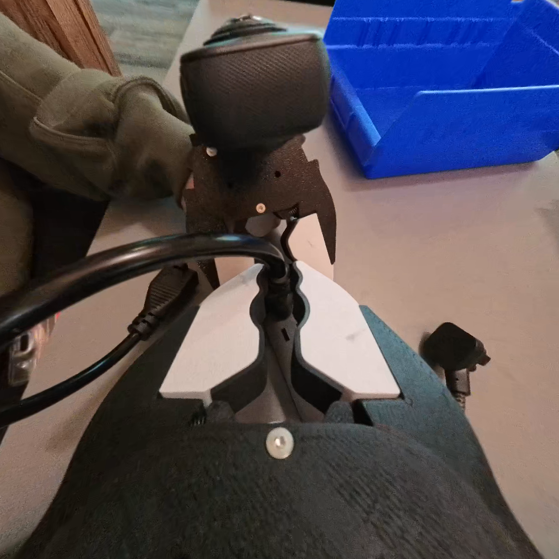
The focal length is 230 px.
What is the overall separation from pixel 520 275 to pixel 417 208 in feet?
0.415

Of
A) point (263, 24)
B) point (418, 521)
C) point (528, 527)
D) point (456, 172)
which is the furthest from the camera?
point (456, 172)

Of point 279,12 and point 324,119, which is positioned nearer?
point 324,119

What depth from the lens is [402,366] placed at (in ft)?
0.233

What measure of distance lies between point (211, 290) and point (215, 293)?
0.405 ft

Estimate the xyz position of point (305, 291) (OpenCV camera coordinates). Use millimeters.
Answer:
(11, 5, 102)

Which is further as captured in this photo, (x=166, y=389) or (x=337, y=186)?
(x=337, y=186)

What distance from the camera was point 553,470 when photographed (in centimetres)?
17.9

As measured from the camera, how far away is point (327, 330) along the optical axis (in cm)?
8.3

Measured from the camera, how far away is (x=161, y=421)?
5.7 centimetres

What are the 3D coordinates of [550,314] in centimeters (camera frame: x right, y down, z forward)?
(27.1, 3.5, 23.4)

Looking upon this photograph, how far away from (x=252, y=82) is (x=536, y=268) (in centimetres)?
34.9

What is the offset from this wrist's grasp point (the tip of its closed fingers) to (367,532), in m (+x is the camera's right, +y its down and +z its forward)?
(0.014, 0.050, -0.106)

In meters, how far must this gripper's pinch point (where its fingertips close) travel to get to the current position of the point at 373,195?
0.203

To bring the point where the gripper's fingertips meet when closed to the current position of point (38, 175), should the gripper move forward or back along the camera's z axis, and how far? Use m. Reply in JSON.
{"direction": "forward", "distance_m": 0.080}

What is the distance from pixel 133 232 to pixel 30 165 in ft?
0.331

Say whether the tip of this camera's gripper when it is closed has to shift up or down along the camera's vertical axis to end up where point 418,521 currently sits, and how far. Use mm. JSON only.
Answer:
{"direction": "down", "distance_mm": 49}

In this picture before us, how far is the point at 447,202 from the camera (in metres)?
0.288

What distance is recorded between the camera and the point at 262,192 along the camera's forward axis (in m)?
0.148

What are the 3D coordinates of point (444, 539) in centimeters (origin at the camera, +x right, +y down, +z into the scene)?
(2.7, 4.2, 3.8)

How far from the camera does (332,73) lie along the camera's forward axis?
29.5 cm

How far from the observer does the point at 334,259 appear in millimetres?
174

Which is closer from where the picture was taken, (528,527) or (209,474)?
(209,474)

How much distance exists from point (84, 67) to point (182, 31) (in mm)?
1878

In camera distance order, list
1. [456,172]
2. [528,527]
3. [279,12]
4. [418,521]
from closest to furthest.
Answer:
[418,521] < [528,527] < [456,172] < [279,12]

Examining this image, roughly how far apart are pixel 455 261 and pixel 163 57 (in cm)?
234.7

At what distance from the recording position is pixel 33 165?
21.4 cm
